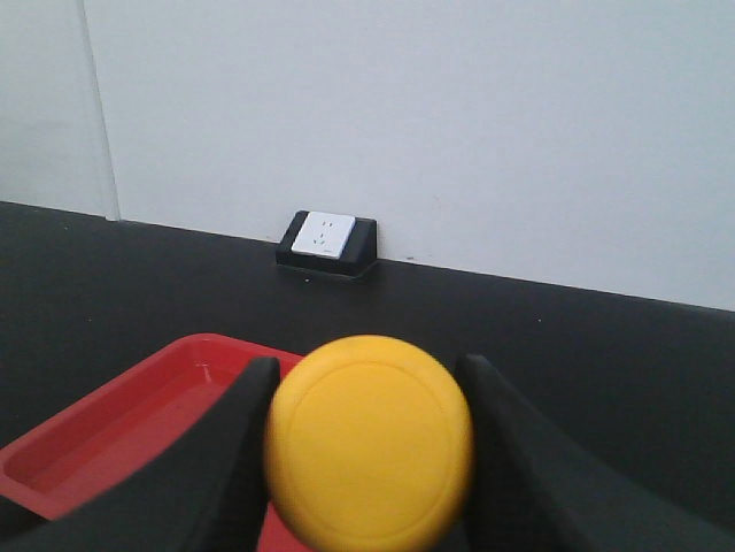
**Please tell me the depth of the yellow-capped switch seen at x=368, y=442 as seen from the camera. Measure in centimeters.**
9.7 centimeters

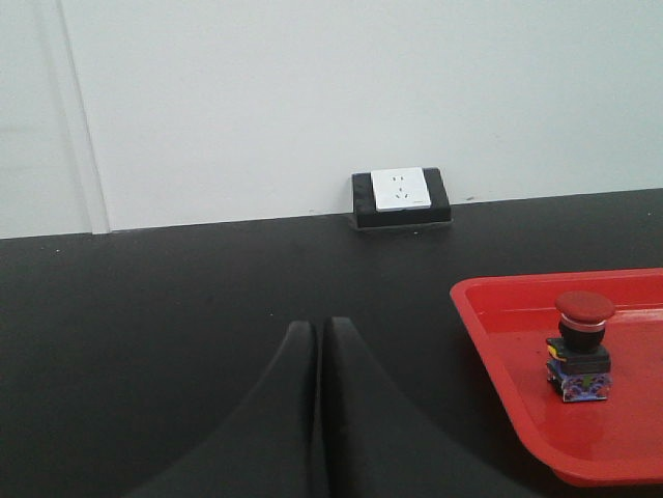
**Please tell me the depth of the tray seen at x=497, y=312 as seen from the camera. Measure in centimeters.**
51.8 centimeters

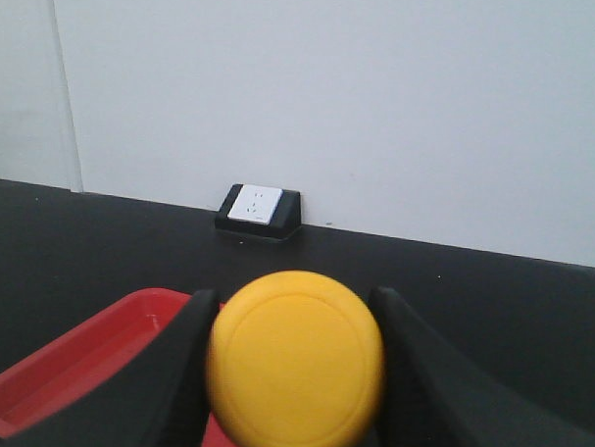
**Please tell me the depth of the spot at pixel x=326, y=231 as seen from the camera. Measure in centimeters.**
93.9 centimeters

